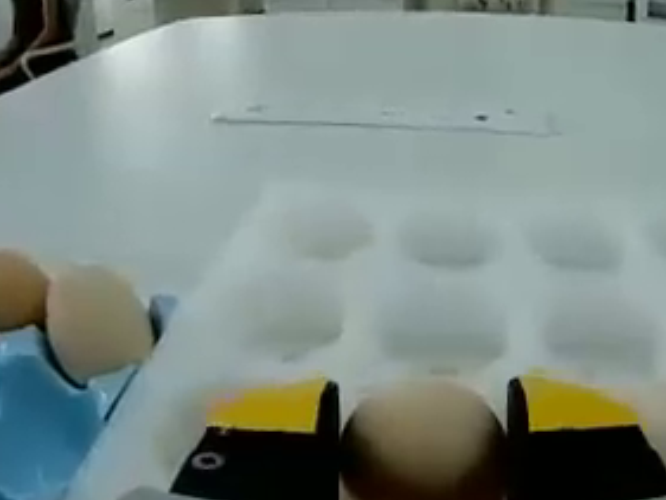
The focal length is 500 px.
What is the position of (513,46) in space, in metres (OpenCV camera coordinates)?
(0.242, -0.275, 0.609)

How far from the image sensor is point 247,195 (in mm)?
322

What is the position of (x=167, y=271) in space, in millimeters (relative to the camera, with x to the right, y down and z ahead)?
(-89, 14, 259)

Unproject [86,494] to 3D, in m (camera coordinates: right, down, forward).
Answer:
(-0.069, 0.070, 0.115)

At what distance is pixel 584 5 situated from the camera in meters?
2.122

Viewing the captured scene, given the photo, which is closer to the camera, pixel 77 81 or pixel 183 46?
pixel 77 81

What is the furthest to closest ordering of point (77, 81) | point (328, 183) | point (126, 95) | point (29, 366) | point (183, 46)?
1. point (183, 46)
2. point (77, 81)
3. point (126, 95)
4. point (328, 183)
5. point (29, 366)

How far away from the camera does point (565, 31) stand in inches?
27.37

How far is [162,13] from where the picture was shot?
9.499 ft

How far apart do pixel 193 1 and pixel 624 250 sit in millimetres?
3490

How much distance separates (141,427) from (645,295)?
175 millimetres

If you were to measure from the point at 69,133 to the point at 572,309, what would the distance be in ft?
1.572

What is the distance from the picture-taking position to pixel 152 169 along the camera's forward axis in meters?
0.366

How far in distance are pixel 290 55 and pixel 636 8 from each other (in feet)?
7.744

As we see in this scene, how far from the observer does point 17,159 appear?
409mm

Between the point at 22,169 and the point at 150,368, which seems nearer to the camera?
the point at 150,368

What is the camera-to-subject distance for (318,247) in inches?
8.21

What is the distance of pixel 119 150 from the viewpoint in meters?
0.404

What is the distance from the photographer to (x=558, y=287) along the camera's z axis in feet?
0.562

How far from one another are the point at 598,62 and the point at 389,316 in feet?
1.775

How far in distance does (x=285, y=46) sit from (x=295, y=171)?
0.417 metres

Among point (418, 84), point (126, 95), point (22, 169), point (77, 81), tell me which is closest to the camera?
point (22, 169)

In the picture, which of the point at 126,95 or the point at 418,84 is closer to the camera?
the point at 418,84
